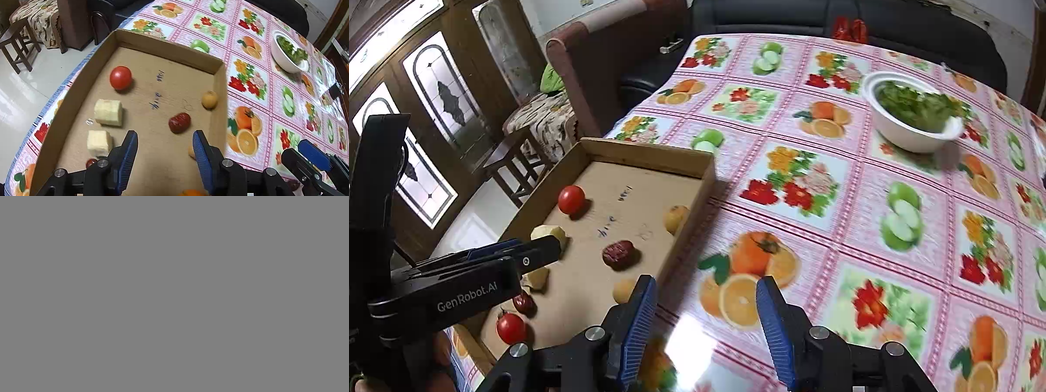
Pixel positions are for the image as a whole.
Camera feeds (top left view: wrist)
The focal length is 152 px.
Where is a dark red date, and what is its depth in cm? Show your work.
Position in the image: (179, 122)
Edges: (169, 129), (190, 118)
Size in pixels = sqrt((190 - 169)**2 + (129 - 118)**2) = 24 px
True size ~ 3.2 cm
Depth = focal length * true size / size in pixels = 152 * 3.2 / 24 = 20.3 cm
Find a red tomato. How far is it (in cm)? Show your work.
Position in the image: (121, 77)
Edges: (118, 66), (123, 91)
Size in pixels = sqrt((123 - 118)**2 + (91 - 66)**2) = 25 px
True size ~ 3.7 cm
Depth = focal length * true size / size in pixels = 152 * 3.7 / 25 = 22.5 cm
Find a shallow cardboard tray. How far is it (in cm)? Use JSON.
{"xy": [167, 57], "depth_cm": 27.0}
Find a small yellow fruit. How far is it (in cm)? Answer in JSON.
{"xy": [210, 99], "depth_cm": 22.1}
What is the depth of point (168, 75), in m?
0.254
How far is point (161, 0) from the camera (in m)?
0.394
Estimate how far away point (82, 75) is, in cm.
19.5
